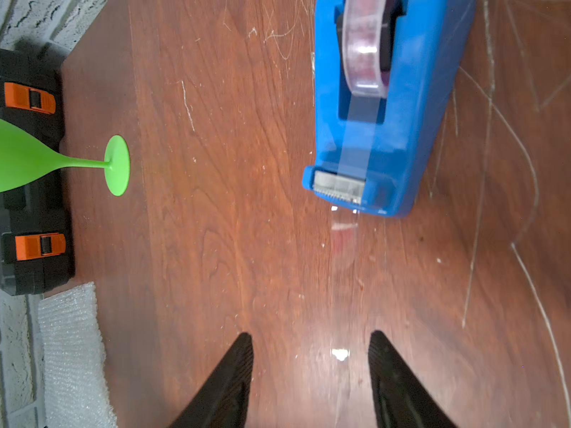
> If a vertical crop line were drawn between the blue tape dispenser located at (389,46) and the neon green plastic stemmed goblet located at (32,155), which side, left or right, should you keep to retain the neon green plastic stemmed goblet located at (32,155)?
left
> Which image direction, right or left, takes a centred tool toward the blue tape dispenser located at (389,46)?
right
> If the camera were focused on the blue tape dispenser located at (389,46), would switching to the neon green plastic stemmed goblet located at (32,155) mean focusing nearer?
no
> If we cropped this photo down to only its left half, would the neon green plastic stemmed goblet located at (32,155) still be in it?
yes
